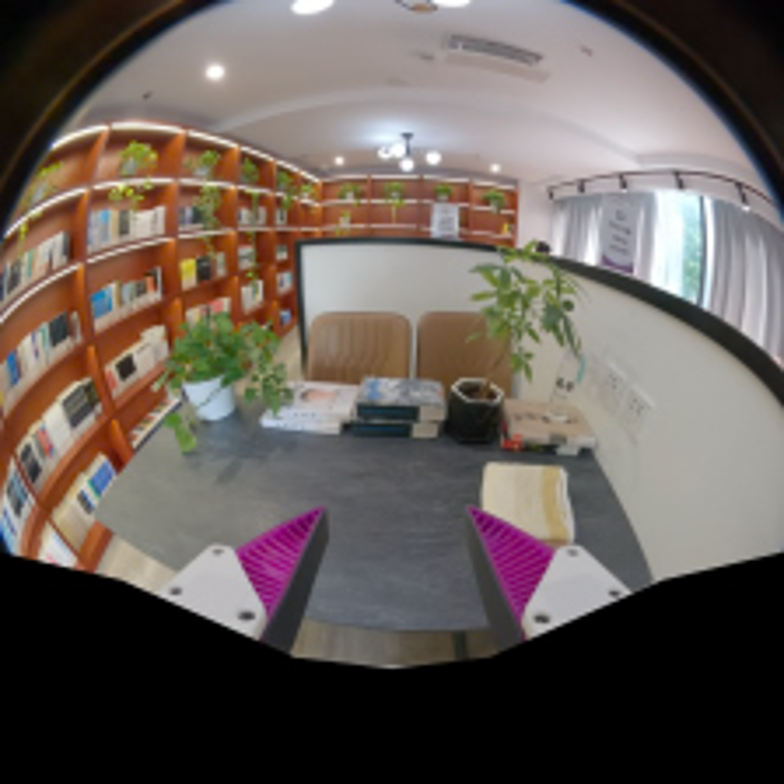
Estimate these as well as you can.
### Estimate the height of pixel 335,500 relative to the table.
0.0 centimeters

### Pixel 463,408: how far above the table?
9.0 centimeters

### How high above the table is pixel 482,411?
9.0 centimeters

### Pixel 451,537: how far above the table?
0.0 centimeters

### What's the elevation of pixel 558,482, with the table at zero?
4.4 centimeters

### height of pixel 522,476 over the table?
4.3 centimeters

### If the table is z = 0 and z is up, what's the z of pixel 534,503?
3.4 centimeters

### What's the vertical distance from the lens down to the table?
45.1 centimeters

